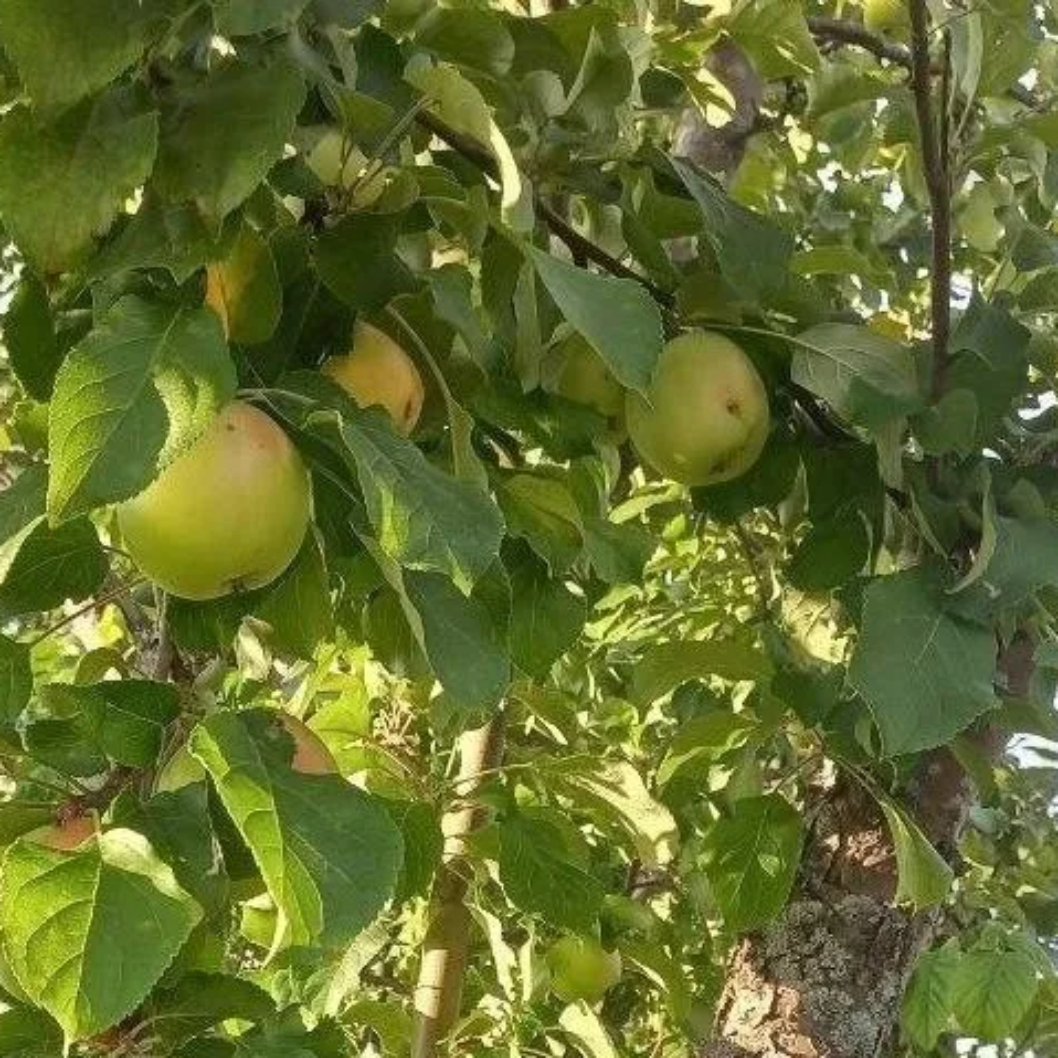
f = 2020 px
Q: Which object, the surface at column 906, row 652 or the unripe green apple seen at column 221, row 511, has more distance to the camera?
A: The more distant is the surface at column 906, row 652.
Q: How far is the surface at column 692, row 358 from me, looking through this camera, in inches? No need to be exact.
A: Roughly 34 inches from the viewpoint.
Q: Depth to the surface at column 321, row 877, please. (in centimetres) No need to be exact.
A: 62 centimetres from the camera.
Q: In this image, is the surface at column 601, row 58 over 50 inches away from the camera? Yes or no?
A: no
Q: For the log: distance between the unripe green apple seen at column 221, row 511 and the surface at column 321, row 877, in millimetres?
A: Looks like 127 millimetres.
